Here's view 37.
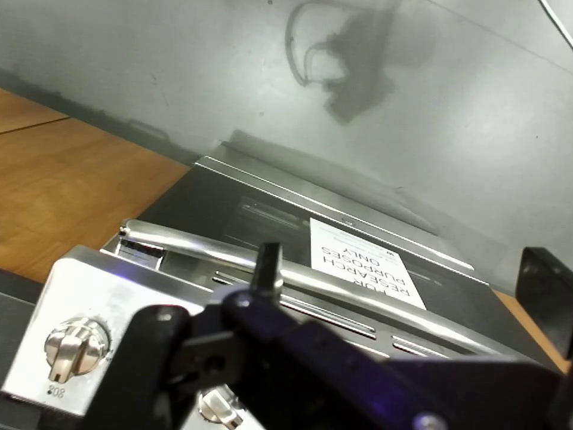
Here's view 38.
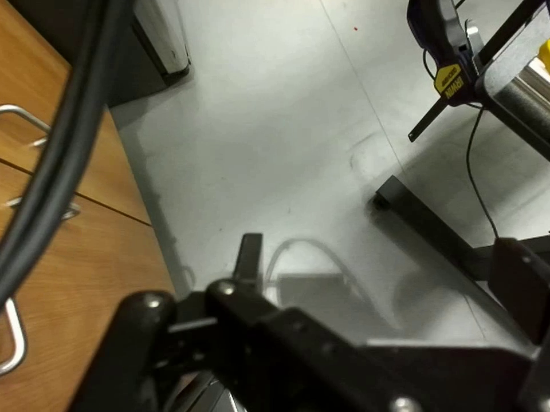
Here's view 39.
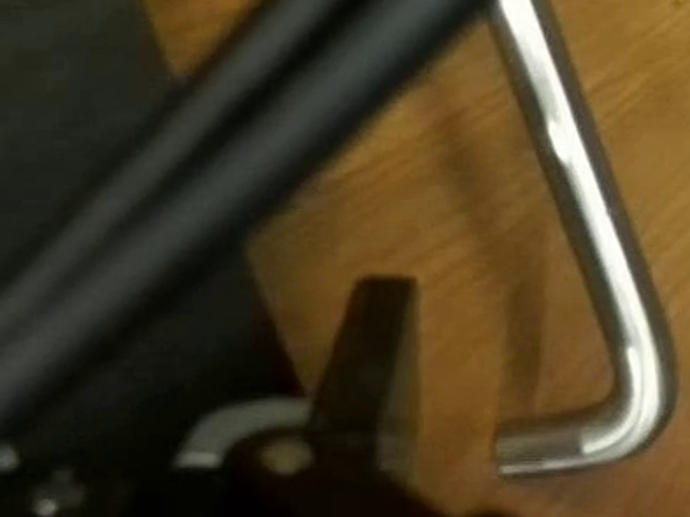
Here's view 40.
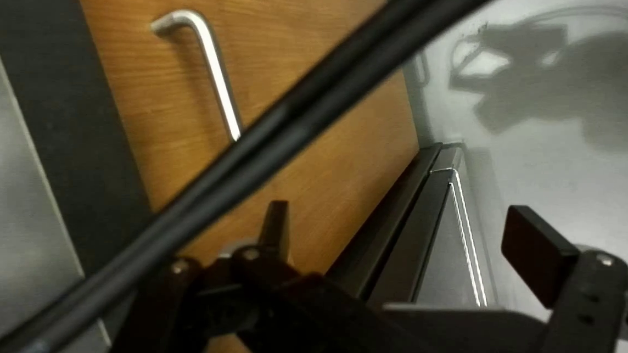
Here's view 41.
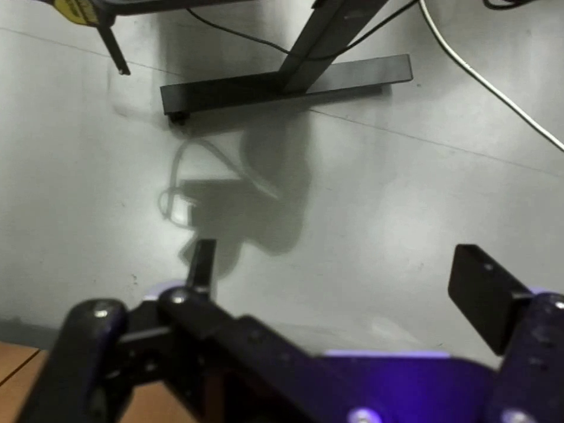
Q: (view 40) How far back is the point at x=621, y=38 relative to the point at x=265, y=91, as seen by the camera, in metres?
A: The point at x=621, y=38 is more remote from the camera than the point at x=265, y=91 by 0.45 meters.
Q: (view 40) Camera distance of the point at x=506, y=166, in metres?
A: The point at x=506, y=166 appears at a camera distance of 0.92 meters.
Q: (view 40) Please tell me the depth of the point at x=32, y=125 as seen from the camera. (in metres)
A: The estimated depth of the point at x=32, y=125 from the camera is 0.14 meters.
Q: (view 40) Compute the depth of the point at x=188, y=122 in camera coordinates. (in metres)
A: The estimated depth of the point at x=188, y=122 from the camera is 0.23 meters.
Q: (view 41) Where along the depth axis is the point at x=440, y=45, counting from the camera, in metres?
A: The range from the camera to the point at x=440, y=45 is 1.17 meters.
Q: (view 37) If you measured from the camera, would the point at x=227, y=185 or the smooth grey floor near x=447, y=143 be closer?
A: The point at x=227, y=185 and the smooth grey floor near x=447, y=143 differ in depth, and the closer of them is the point at x=227, y=185.
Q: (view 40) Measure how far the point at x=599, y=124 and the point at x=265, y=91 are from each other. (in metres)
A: The 3D distance between the point at x=599, y=124 and the point at x=265, y=91 comes to 0.81 meters.
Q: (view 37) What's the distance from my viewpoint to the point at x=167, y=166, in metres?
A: The depth of the point at x=167, y=166 is 1.21 meters.
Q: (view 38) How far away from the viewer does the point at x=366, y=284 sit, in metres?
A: Relative to the camera, the point at x=366, y=284 sits at a depth of 1.11 meters.
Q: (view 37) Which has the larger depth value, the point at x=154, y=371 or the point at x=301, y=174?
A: Of the point at x=154, y=371 and the point at x=301, y=174, the one farther from the camera is the point at x=301, y=174.
